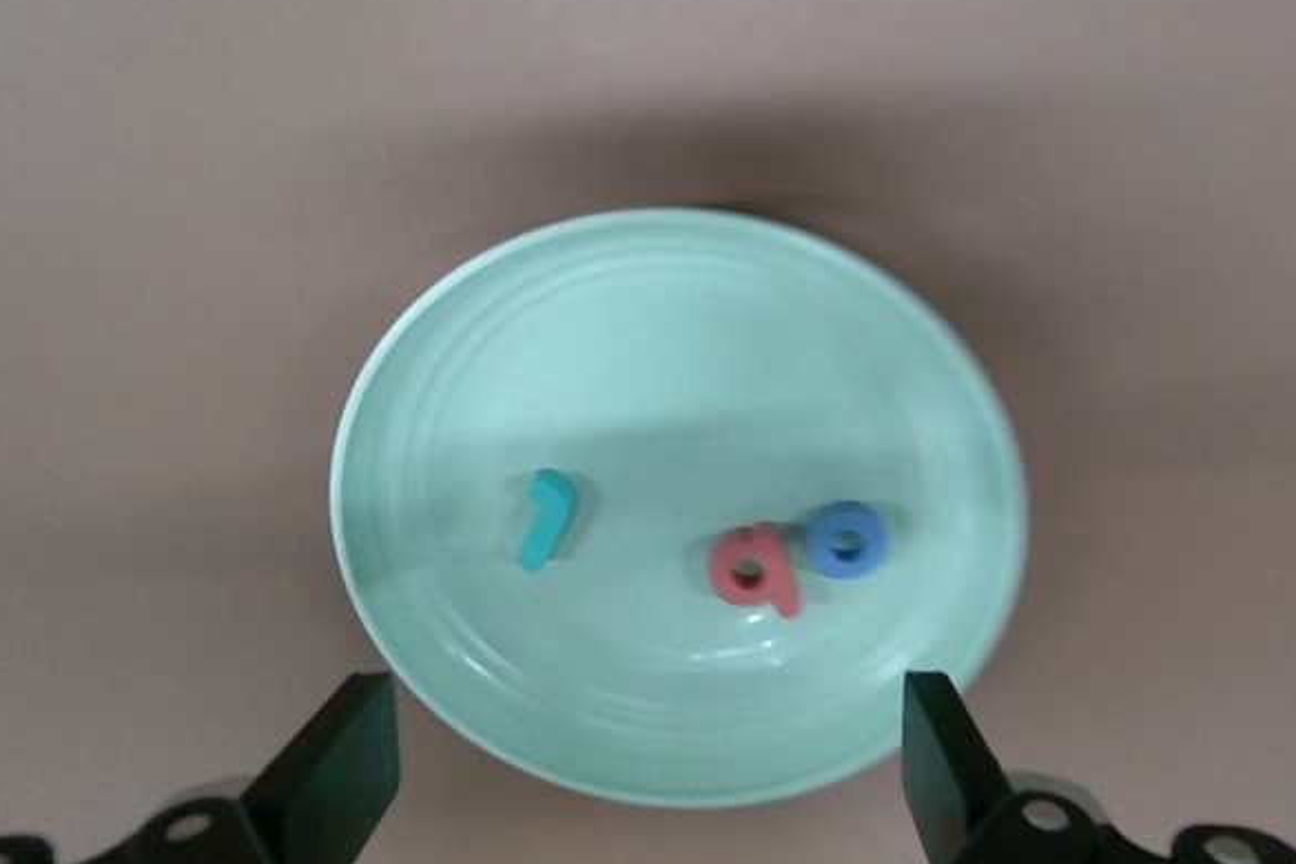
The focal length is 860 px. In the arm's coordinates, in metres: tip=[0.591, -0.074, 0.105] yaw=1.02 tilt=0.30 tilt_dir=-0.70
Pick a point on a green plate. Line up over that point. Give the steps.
Green plate: at (723, 373)
Spot straight below the gripper: (686, 442)
Error right in the image ≈ 0.011 m
Error up in the image ≈ 0.022 m
Image right, in the arm's axes = (cos(yaw), sin(yaw)) = (cos(1.02), sin(1.02)) = (0.523, 0.852)
Image up, in the arm's axes = (-sin(yaw), cos(yaw)) = (-0.852, 0.523)
Move = error right * image right + error up * image up = 0.011 * (0.523, 0.852) + 0.022 * (-0.852, 0.523) = (-0.013, 0.021) m
Target = tip + move = (0.591, -0.074) + (-0.013, 0.021) = (0.578, -0.053) m
Length of the move = sqrt((-0.013)^2 + 0.021^2) = 0.025 m
Already lined up (within 0.02 m)? 0.025 >= 0.02, so no
